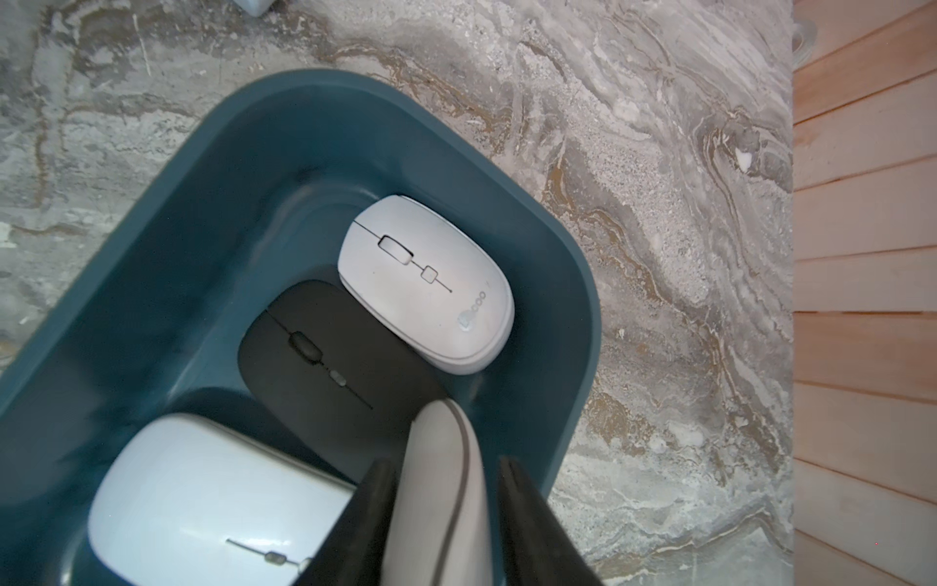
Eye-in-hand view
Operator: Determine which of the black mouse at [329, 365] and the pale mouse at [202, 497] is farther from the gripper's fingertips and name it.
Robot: the pale mouse
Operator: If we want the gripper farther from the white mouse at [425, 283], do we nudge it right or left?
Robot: right
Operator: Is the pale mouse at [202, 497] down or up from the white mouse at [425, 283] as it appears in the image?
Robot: down
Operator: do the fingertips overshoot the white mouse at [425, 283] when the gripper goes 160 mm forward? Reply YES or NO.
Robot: YES
